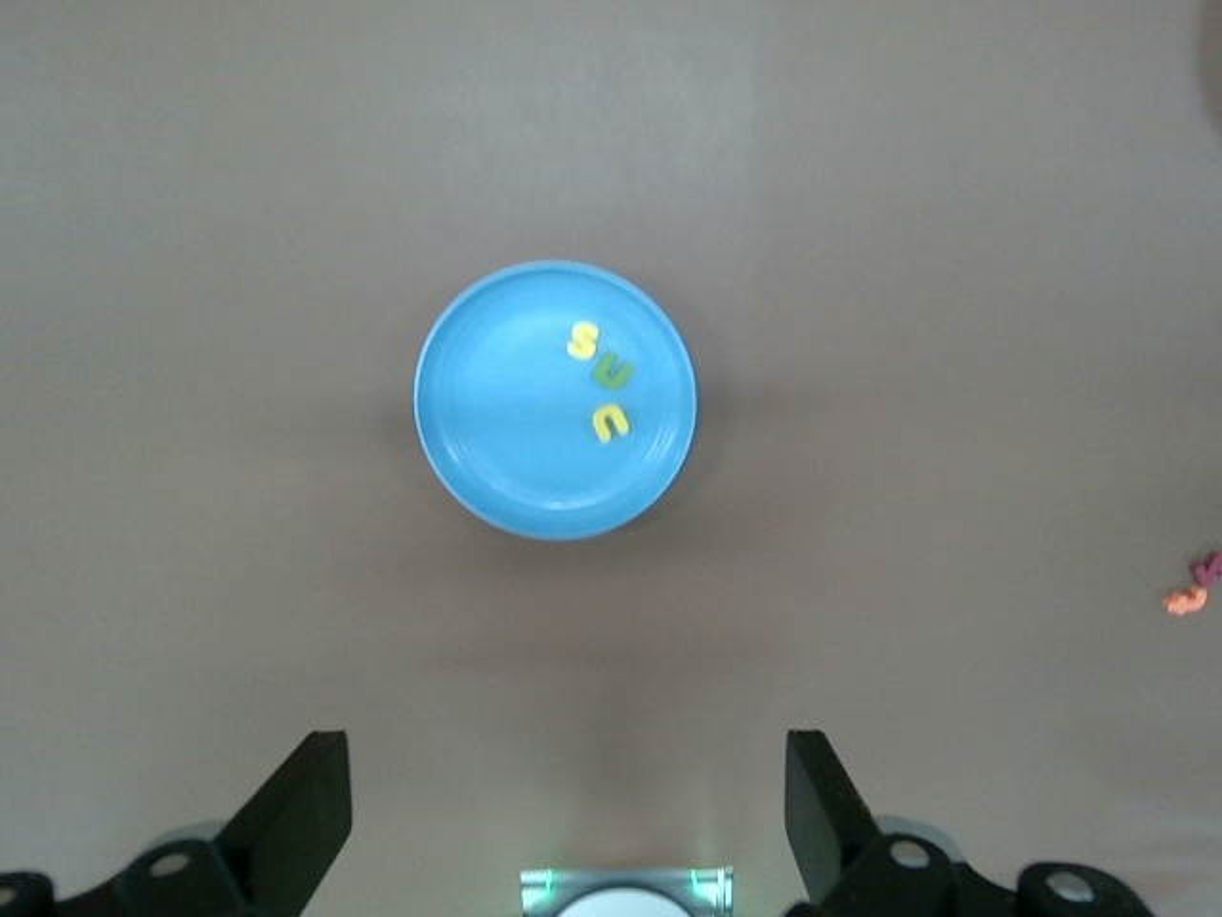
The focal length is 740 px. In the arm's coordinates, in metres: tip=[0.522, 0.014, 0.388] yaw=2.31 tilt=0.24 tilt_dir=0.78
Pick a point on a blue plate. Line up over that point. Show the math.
Blue plate: pixel (554, 373)
Going straight down, the gripper lands at: (596, 380)
Gap right in the picture ≈ -0.029 m
Gap up in the picture ≈ 0.005 m
Picture right, in the arm's axes = (cos(yaw), sin(yaw)) = (cos(2.31), sin(2.31)) = (-0.674, 0.739)
Picture up, in the arm's axes = (-sin(yaw), cos(yaw)) = (-0.739, -0.674)
Move = gap right · picture right + gap up · picture up = -0.029 · (-0.674, 0.739) + 0.005 · (-0.739, -0.674) = (0.016, -0.025) m
Target = tip + move = (0.522, 0.014) + (0.016, -0.025) = (0.538, -0.011) m
Length of the move = √(0.016² + (-0.025)²) = 0.030 m
Lined up before moving (within 0.02 m)? 0.030 ≥ 0.02, so no
